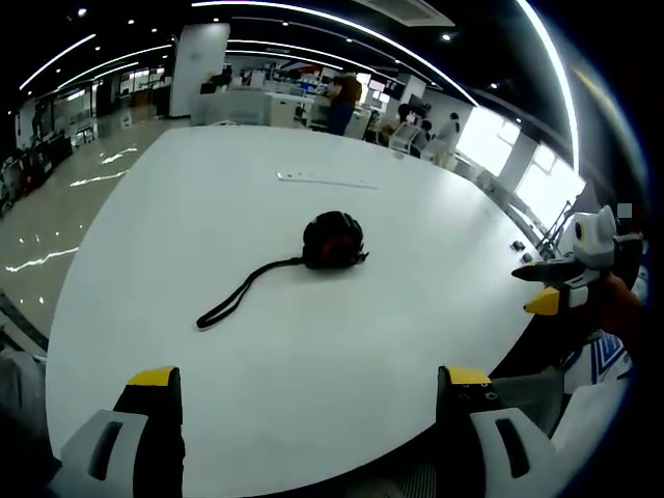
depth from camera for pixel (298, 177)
approximately 54.8 centimeters
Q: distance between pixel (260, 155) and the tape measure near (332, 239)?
approximately 48.2 centimeters
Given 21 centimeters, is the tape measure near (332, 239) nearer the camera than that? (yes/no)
no
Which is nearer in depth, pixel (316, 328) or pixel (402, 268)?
pixel (316, 328)
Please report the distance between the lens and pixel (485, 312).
approximately 37.7 centimeters
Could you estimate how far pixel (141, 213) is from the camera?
approximately 32.8 centimeters
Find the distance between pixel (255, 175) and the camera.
approximately 50.8 centimeters
